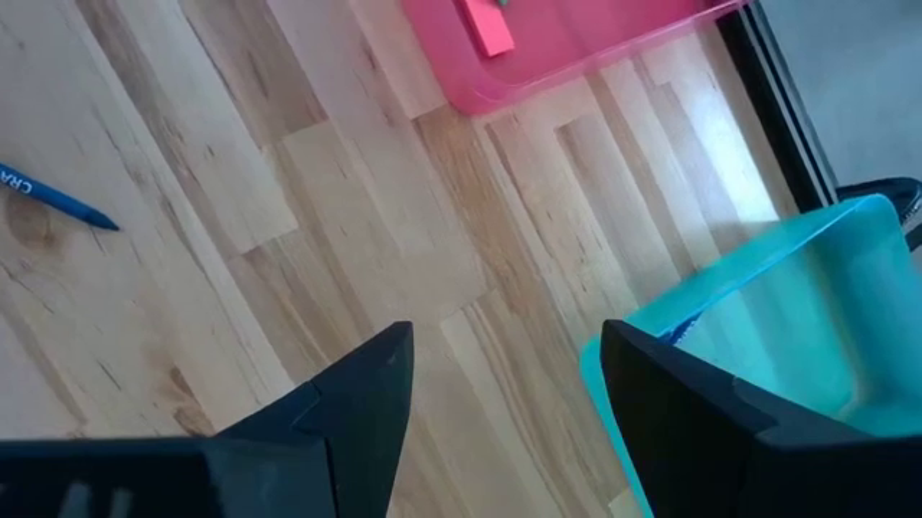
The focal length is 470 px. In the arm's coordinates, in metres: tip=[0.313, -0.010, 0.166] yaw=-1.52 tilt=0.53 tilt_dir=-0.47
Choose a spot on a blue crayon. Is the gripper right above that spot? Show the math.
Blue crayon: at (15, 179)
Where the gripper would land: (404, 317)
Error right in the picture ~ -0.188 m
Error up in the picture ~ 0.067 m
Picture right, in the arm's axes = (cos(yaw), sin(yaw)) = (cos(-1.52), sin(-1.52)) = (0.051, -0.999)
Picture up, in the arm's axes = (-sin(yaw), cos(yaw)) = (0.999, 0.051)
Move = error right * picture right + error up * picture up = -0.188 * (0.051, -0.999) + 0.067 * (0.999, 0.051) = (0.057, 0.191) m
Target = tip + move = (0.313, -0.010) + (0.057, 0.191) = (0.370, 0.181) m
Length of the move = sqrt(0.057**2 + 0.191**2) = 0.199 m
Lined up (within 0.02 m)? 0.199 >= 0.02, so no
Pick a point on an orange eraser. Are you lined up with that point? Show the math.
Orange eraser: at (484, 22)
Where the gripper would land: (404, 317)
Error right in the picture ~ 0.049 m
Error up in the picture ~ 0.193 m
Picture right, in the arm's axes = (cos(yaw), sin(yaw)) = (cos(-1.52), sin(-1.52)) = (0.051, -0.999)
Picture up, in the arm's axes = (-sin(yaw), cos(yaw)) = (0.999, 0.051)
Move = error right * picture right + error up * picture up = 0.049 * (0.051, -0.999) + 0.193 * (0.999, 0.051) = (0.195, -0.039) m
Target = tip + move = (0.313, -0.010) + (0.195, -0.039) = (0.508, -0.049) m
Length of the move = sqrt(0.195**2 + (-0.039)**2) = 0.199 m
Lined up (within 0.02 m)? 0.199 >= 0.02, so no
